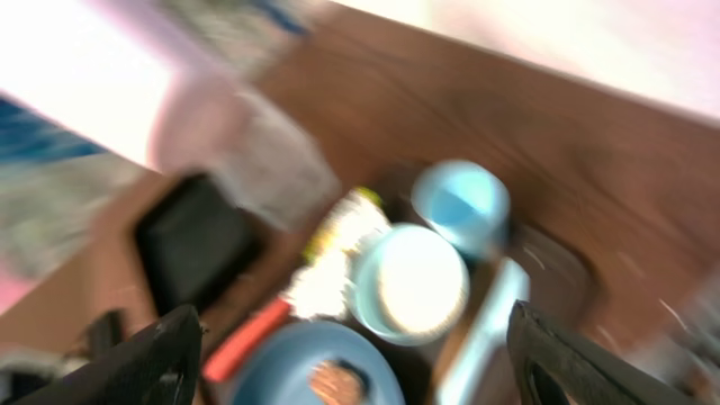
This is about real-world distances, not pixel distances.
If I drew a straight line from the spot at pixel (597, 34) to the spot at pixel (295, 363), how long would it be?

0.505 m

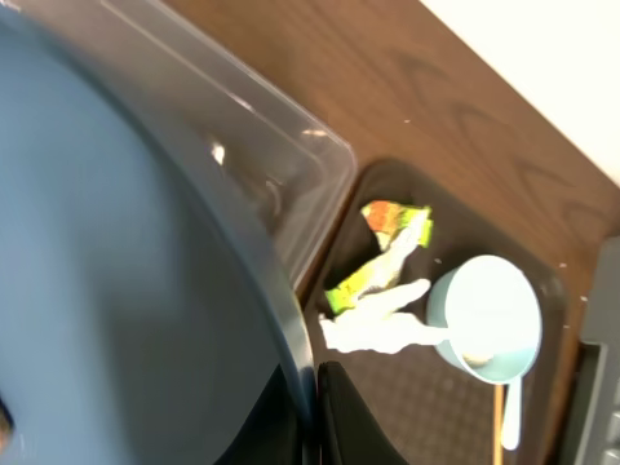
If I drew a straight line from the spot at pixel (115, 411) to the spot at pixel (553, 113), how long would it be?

0.619 m

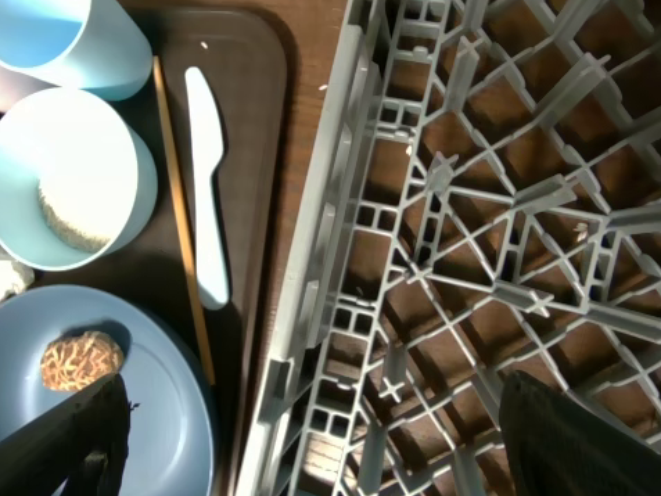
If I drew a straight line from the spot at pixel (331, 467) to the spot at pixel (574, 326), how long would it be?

0.174 m

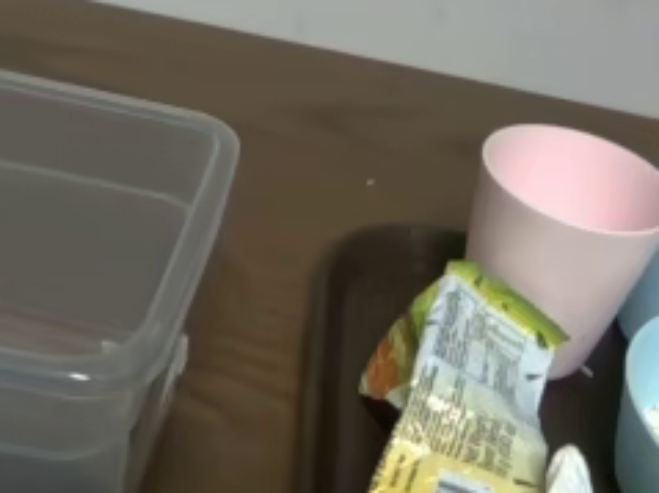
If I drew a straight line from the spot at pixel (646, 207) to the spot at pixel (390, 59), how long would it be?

0.302 m

